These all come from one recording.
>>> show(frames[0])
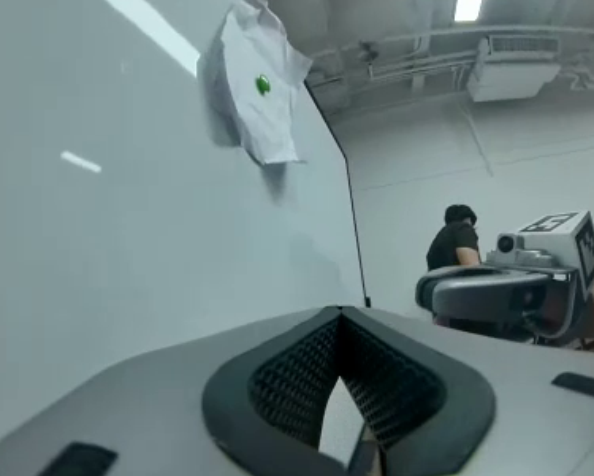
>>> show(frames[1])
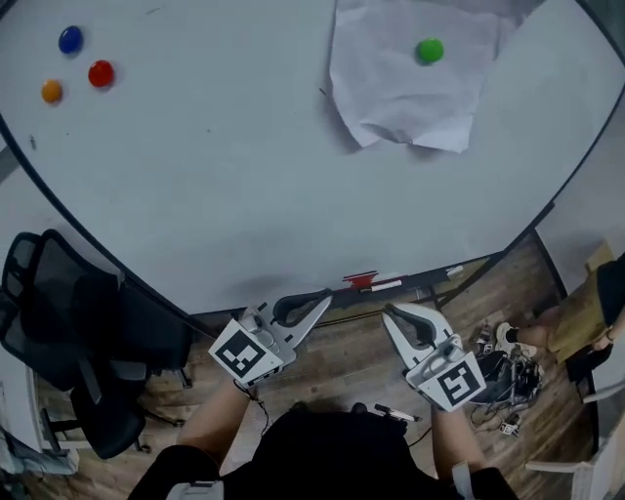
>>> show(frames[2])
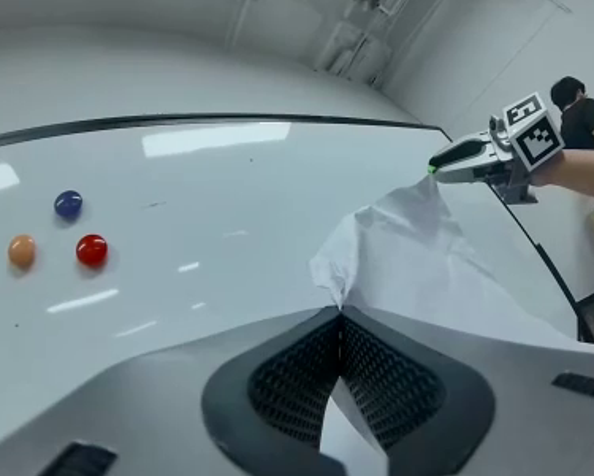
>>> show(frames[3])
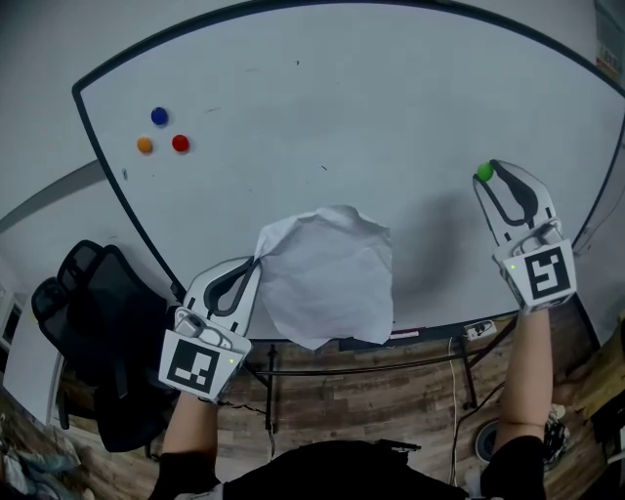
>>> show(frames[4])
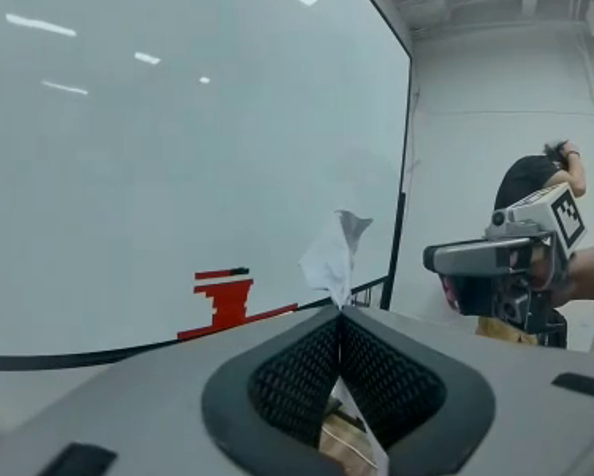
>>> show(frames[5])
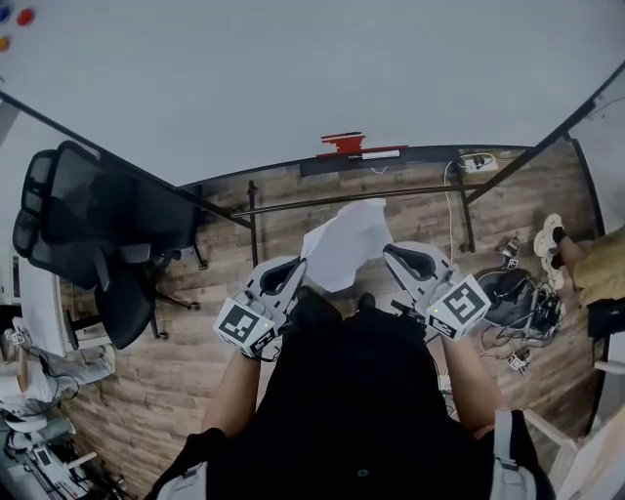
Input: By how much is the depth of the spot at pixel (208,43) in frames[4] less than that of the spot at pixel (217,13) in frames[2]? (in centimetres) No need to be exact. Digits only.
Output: 79
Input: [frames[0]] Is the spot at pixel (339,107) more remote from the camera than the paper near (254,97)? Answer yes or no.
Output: Yes
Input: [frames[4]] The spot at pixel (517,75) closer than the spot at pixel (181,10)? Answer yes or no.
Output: No
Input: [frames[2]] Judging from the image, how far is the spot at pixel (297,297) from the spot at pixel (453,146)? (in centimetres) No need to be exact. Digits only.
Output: 33
